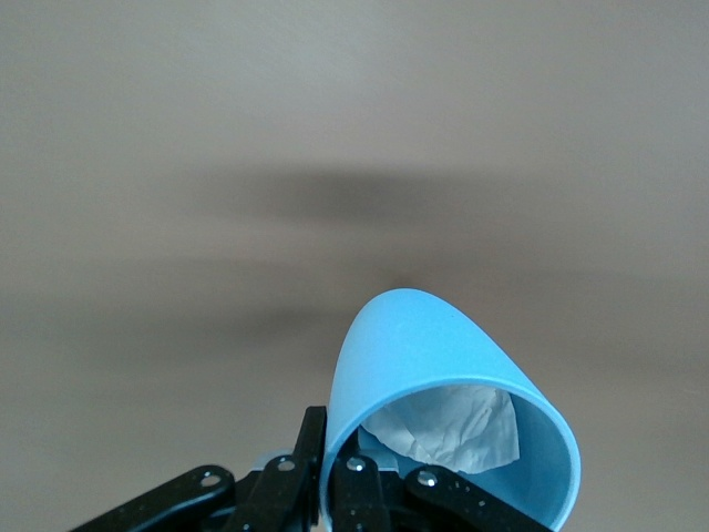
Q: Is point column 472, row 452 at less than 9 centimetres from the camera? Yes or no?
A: no
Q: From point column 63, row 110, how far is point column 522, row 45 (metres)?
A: 0.267 metres
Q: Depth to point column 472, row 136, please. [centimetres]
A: 26.3 centimetres
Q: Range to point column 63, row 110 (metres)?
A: 0.245 metres
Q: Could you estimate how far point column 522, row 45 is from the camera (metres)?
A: 0.246 metres
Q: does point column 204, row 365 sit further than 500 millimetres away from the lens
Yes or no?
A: no
